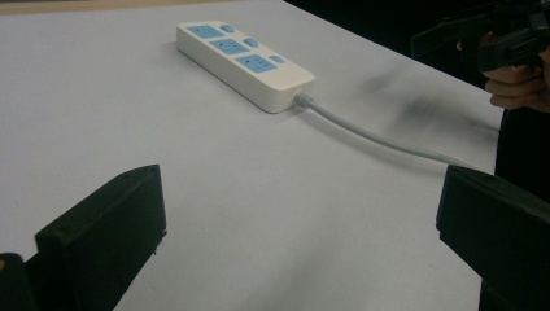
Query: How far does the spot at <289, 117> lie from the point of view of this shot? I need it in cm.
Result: Around 28.4 cm.
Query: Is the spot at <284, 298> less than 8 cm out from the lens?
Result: Nope
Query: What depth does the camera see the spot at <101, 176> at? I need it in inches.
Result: Estimated at 7.2 in.
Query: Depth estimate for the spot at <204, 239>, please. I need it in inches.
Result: 6.7 in from the camera.
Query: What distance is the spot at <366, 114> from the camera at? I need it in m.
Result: About 0.326 m.
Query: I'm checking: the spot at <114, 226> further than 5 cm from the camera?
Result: Yep
